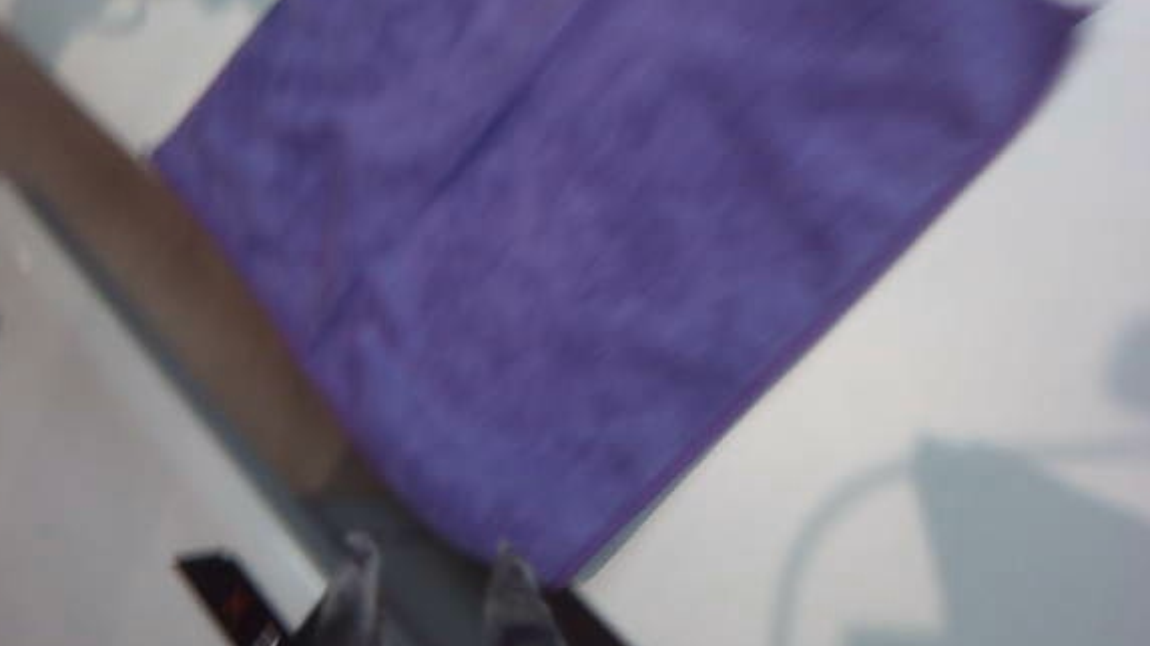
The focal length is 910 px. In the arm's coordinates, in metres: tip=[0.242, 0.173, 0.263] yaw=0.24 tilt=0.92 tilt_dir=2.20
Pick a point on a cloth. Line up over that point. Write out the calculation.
Cloth: at (615, 165)
Where the gripper would land: (819, 499)
Offset right in the picture: about -0.068 m
Offset up in the picture: about 0.121 m
Picture right, in the arm's axes = (cos(yaw), sin(yaw)) = (cos(0.24), sin(0.24)) = (0.971, 0.238)
Picture up, in the arm's axes = (-sin(yaw), cos(yaw)) = (-0.238, 0.971)
Move = offset right * picture right + offset up * picture up = -0.068 * (0.971, 0.238) + 0.121 * (-0.238, 0.971) = (-0.095, 0.101) m
Goal = tip + move = (0.242, 0.173) + (-0.095, 0.101) = (0.147, 0.274) m
Distance to move = sqrt((-0.095)^2 + 0.101^2) = 0.139 m
Lined up before the move (within 0.02 m)? 0.139 >= 0.02, so no
